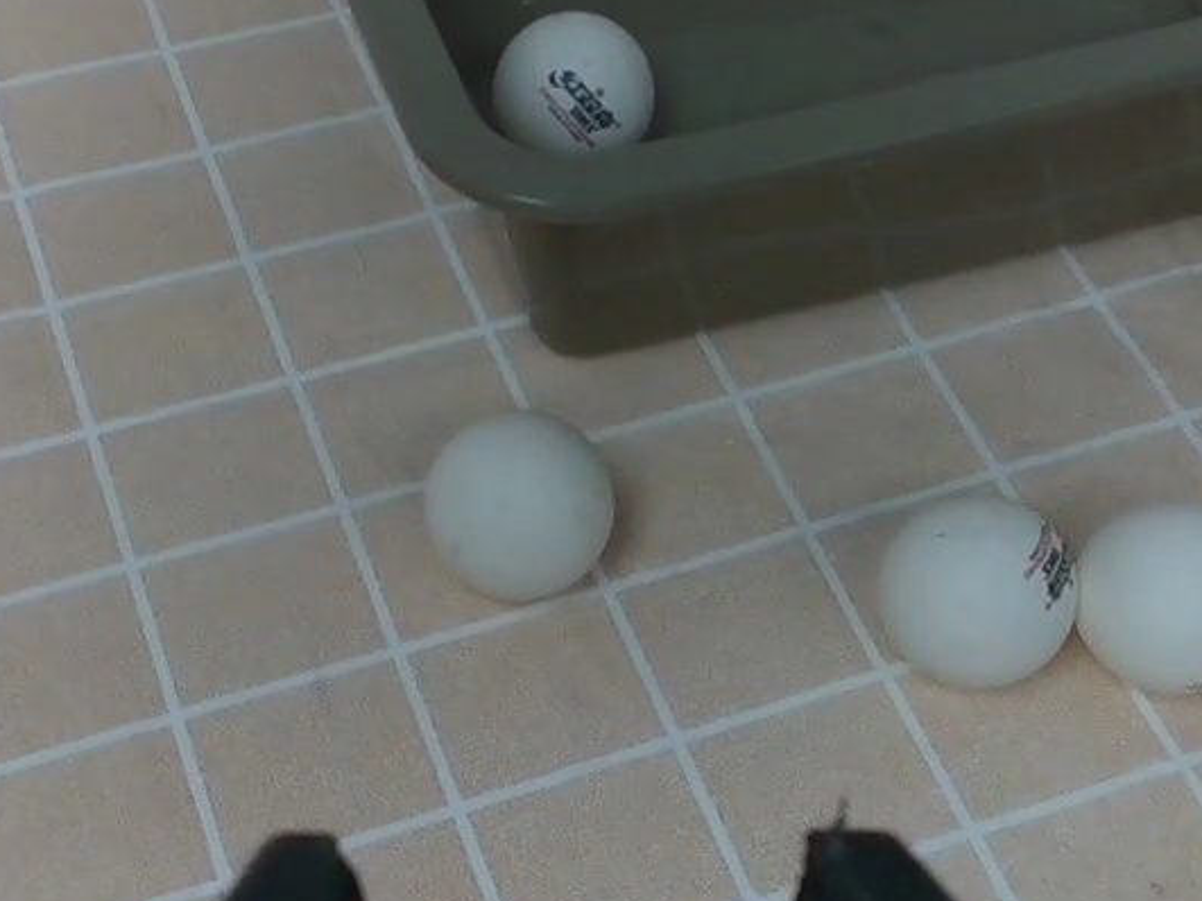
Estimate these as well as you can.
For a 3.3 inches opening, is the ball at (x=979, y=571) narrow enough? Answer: Yes.
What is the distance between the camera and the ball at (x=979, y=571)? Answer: The depth is 405 millimetres.
